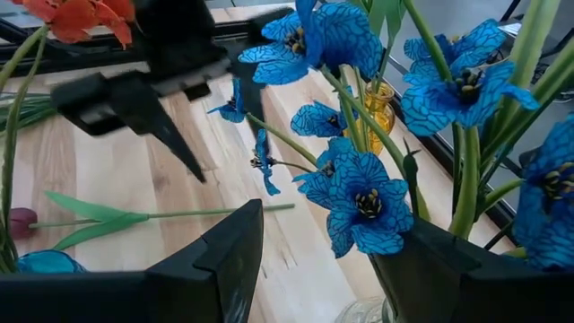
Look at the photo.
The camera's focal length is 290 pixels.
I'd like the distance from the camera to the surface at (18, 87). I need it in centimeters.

46.7 cm

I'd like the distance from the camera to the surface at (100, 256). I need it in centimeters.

31.2 cm

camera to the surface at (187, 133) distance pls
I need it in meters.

0.442 m

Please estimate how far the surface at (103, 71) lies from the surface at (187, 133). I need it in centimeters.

22.9 cm

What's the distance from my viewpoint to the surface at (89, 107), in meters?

0.192 m

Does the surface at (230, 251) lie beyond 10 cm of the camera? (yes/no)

no

